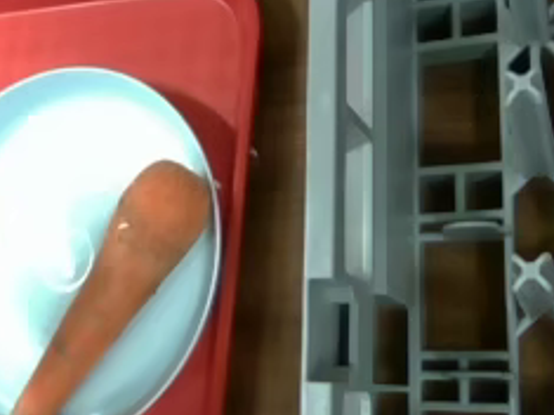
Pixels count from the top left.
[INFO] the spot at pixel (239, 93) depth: 14 inches
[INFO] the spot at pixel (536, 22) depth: 11 inches
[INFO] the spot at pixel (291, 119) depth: 14 inches
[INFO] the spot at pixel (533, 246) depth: 12 inches
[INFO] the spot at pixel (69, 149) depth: 15 inches
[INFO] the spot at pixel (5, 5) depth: 17 inches
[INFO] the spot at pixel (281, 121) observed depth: 14 inches
